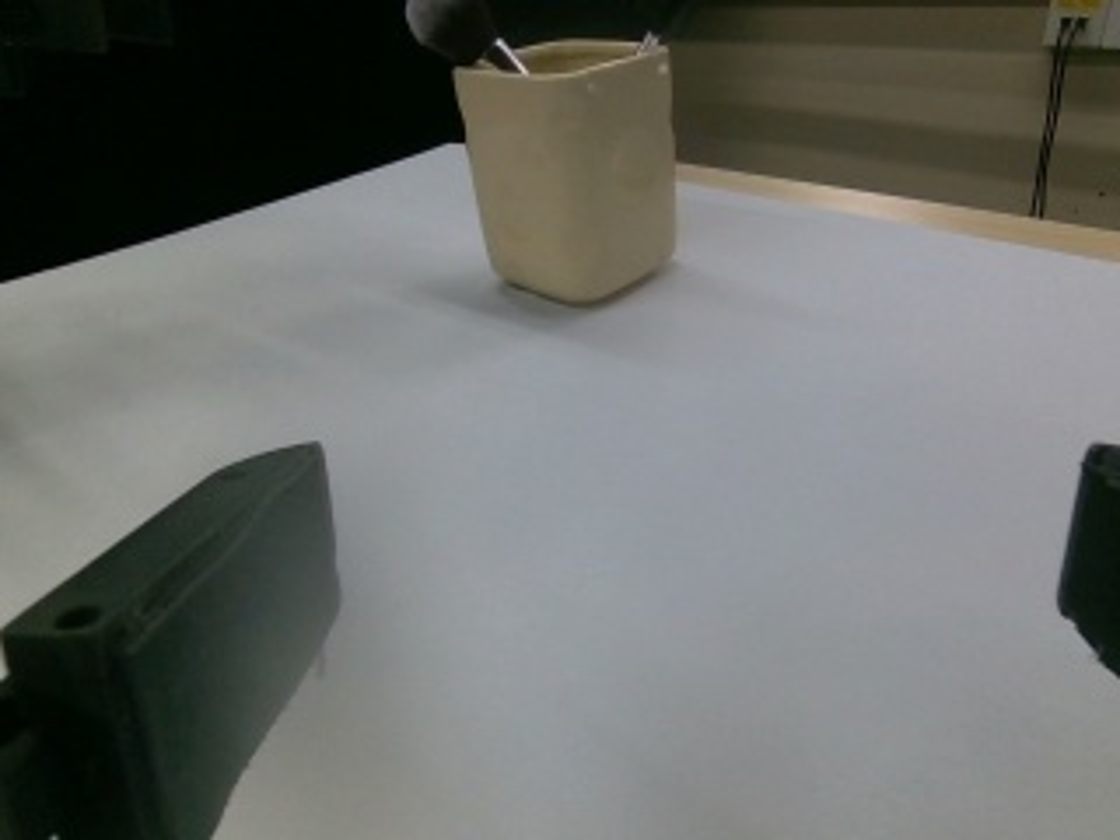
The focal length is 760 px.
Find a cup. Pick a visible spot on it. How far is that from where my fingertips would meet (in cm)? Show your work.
Where the fingertips would meet: at (688, 463), depth ≈ 11.2 cm
Cup: at (572, 145), depth ≈ 32.7 cm
Ahead = object depth - fingertip depth = 32.7 - 11.2 = 21.5 cm
Right of the fingertips ≈ -3.3 cm
Down from the fingertips ≈ -12.4 cm
Straight-line distance = √(ahead² + right² + down²) = √(21.5² + (-3.3)² + (-12.4)²) = 25.0 cm
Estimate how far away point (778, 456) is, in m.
0.26
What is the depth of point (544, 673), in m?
0.20
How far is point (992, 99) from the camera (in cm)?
132.2
